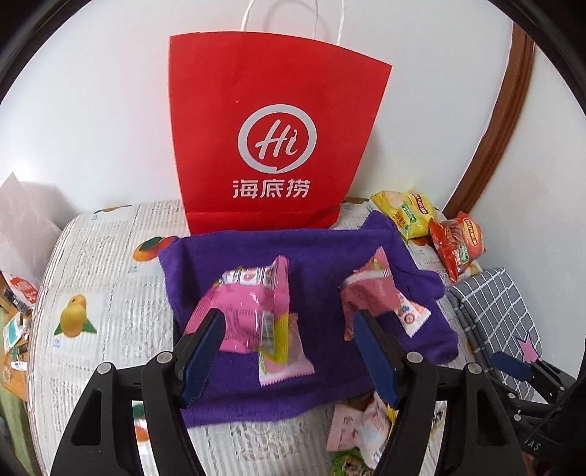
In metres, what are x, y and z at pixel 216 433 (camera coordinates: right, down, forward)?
(-0.071, 0.177, 0.159)

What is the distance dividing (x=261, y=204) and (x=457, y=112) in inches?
19.32

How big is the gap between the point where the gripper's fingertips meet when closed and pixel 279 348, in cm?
7.3

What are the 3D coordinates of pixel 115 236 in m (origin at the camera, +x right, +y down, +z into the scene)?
(-0.285, -0.028, 0.287)

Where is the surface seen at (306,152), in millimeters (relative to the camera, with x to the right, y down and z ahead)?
(19, -115, 235)

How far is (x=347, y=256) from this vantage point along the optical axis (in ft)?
1.079

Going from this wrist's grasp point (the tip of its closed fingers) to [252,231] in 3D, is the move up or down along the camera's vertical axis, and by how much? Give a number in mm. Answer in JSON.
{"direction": "up", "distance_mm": 64}

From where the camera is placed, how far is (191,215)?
0.278 m

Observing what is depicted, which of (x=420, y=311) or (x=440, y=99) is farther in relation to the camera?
(x=440, y=99)

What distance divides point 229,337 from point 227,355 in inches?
1.03

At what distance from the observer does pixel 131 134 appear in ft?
0.814

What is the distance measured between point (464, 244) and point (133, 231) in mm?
605

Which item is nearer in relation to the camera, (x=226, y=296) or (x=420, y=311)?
(x=226, y=296)

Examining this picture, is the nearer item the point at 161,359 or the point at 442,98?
the point at 161,359

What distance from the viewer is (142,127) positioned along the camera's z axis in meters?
0.248

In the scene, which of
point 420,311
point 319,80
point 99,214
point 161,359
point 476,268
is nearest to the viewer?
point 161,359

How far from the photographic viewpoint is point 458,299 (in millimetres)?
297

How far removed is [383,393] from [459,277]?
0.416 m

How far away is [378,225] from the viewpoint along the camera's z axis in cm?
35.3

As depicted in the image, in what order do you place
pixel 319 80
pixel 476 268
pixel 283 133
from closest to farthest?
pixel 319 80 → pixel 283 133 → pixel 476 268

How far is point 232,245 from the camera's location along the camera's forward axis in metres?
0.281

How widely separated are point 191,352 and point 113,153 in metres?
0.373

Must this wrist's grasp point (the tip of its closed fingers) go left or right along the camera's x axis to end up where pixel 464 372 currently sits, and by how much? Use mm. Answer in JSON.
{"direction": "right", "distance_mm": 68}

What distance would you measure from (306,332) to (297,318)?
19 millimetres

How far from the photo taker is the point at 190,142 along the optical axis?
197mm

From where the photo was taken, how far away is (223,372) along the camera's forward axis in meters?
0.201

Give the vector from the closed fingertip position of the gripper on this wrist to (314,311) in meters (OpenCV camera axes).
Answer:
(0.031, 0.036, 0.136)
